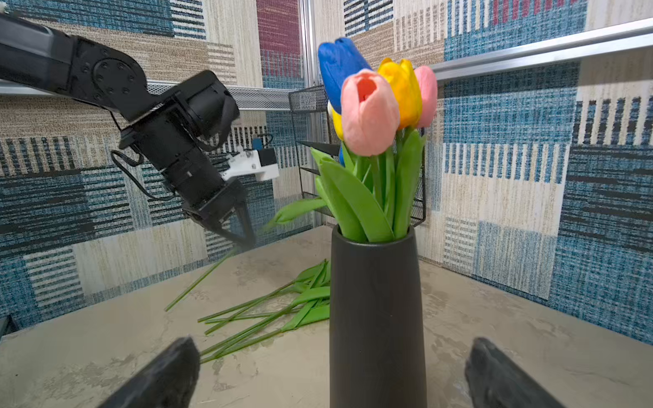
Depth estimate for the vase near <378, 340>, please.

22.0 cm

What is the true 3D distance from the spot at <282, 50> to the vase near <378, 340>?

79.9 cm

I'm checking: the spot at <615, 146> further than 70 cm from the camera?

no

